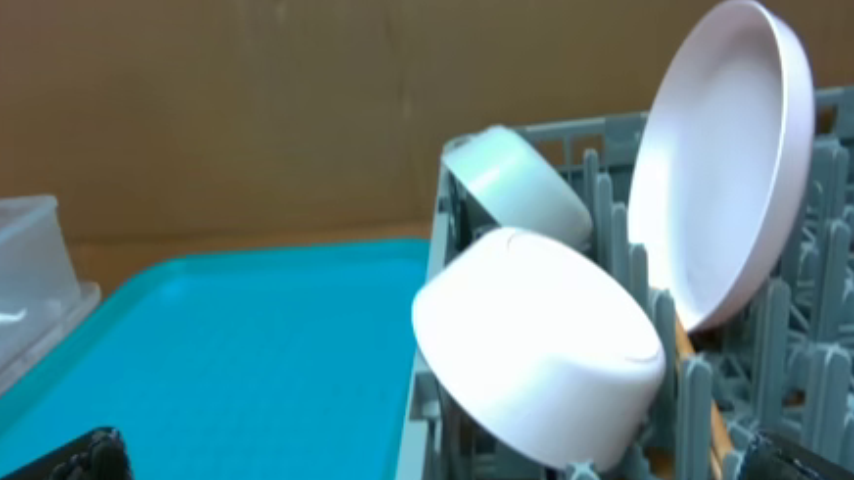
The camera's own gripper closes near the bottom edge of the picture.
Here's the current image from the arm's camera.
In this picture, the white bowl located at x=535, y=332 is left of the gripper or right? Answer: right
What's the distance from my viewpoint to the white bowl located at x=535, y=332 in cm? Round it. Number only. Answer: 24
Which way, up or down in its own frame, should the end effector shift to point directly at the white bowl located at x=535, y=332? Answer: down
